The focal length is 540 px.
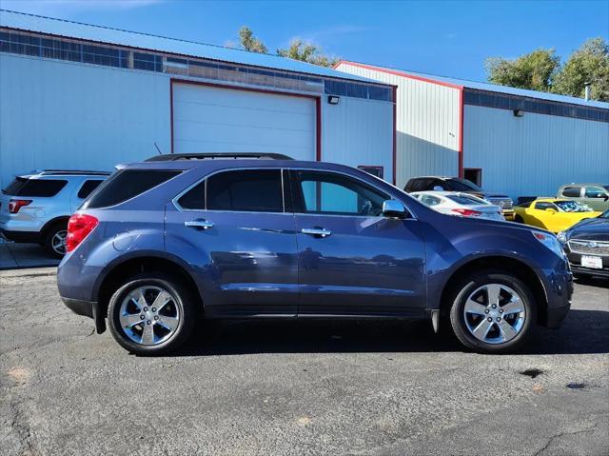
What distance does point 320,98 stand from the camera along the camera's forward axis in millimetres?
19734

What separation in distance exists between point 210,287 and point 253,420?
4.99ft

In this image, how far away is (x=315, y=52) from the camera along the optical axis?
56.3m

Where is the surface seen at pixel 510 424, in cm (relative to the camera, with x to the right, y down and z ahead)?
(137, 130, 360)

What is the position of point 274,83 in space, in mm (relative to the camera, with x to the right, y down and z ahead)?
(-1034, -4992, 18703)

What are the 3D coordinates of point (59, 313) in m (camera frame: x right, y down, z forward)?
(-3.07, 1.07, 6.79)

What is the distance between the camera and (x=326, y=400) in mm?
3986

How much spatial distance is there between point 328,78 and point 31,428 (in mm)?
17884

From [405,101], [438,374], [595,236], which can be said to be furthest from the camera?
[405,101]

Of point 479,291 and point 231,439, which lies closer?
point 231,439

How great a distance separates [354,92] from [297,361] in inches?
675

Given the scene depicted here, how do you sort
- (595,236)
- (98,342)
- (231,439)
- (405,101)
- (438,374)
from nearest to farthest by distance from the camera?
(231,439) → (438,374) → (98,342) → (595,236) → (405,101)

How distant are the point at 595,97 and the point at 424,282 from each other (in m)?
53.6

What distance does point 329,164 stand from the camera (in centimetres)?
513

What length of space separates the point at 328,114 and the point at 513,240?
1560 cm

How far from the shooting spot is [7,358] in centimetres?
494

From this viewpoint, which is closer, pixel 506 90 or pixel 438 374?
pixel 438 374

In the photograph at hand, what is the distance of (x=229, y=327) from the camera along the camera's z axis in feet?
20.0

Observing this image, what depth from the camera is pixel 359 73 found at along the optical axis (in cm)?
2945

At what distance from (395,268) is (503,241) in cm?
104

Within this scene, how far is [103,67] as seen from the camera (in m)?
15.4

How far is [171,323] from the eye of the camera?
16.2 ft

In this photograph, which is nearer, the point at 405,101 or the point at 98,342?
the point at 98,342
